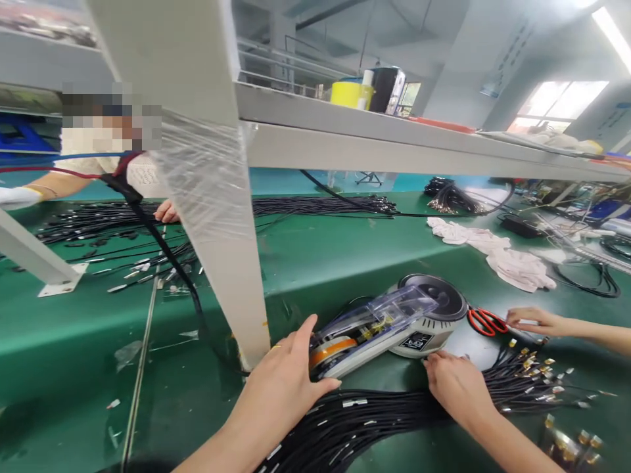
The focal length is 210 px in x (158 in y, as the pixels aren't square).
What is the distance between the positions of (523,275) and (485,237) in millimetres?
290

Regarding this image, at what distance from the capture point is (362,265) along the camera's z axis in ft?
1.892

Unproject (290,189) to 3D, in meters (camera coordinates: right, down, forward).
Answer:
(-0.109, -0.300, 1.029)

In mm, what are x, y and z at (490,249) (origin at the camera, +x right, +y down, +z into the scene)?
(684, 66, 705)

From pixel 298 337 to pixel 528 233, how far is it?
49.81 inches

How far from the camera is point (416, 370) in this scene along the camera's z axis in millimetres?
343

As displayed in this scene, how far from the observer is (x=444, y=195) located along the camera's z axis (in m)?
1.119

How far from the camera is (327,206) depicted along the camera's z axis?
896 millimetres

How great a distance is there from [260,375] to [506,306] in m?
0.657

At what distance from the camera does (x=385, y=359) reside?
33.9 cm

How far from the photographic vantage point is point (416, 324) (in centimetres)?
30.4

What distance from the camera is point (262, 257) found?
0.589 meters

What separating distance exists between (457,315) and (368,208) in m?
0.713

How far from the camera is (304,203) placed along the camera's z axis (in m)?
0.895

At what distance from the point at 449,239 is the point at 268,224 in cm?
69.3

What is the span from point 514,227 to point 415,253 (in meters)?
0.782

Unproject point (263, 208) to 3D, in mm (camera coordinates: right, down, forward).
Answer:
(-190, -140, 837)

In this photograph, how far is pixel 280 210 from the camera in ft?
2.741
